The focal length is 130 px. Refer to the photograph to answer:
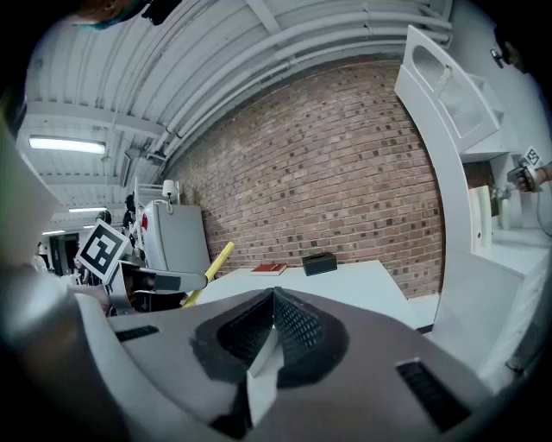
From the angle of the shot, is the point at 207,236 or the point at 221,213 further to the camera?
the point at 207,236

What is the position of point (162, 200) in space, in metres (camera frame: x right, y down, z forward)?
(-1.261, -0.237, 1.168)

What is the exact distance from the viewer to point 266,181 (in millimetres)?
1044

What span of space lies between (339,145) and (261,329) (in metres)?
1.04

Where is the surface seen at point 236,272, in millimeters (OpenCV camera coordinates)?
(-358, 457, 1114)

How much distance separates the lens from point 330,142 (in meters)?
0.81

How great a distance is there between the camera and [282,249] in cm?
102.1

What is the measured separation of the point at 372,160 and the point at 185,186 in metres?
2.12

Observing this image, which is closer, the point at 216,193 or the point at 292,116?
the point at 292,116

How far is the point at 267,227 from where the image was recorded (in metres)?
1.07

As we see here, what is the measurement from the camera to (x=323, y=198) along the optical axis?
86.6 centimetres

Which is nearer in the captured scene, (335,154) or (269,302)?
(269,302)

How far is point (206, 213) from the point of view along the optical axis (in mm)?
1403

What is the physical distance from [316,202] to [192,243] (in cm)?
123.6

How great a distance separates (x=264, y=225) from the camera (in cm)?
107.8

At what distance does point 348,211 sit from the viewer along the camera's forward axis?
0.80 m

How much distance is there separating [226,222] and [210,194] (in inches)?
15.85

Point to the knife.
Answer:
[211, 265]
